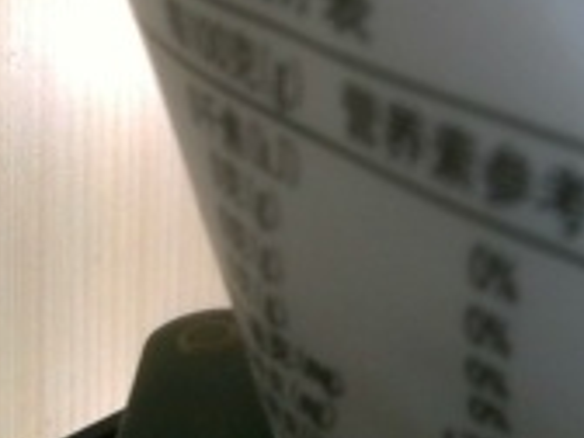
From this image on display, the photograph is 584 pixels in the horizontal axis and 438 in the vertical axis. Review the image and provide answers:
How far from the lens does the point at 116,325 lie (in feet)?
0.865

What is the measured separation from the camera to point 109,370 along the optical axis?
0.856ft

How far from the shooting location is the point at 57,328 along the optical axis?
9.17 inches

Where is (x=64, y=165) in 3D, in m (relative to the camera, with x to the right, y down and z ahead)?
(-0.061, -0.016, 0.228)

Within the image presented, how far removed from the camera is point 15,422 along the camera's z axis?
218 mm

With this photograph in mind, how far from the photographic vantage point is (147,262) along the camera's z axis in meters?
0.281

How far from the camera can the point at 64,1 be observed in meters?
0.221

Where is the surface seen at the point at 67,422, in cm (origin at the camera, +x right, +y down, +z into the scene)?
(-6.2, 5.8, 24.1)

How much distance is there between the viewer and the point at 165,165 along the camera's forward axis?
0.944 ft

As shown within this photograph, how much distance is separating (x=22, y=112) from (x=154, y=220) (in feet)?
0.271

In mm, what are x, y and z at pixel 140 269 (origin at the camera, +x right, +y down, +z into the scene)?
(-49, 17, 278)

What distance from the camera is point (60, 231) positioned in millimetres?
230

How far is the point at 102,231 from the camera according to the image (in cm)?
25.1
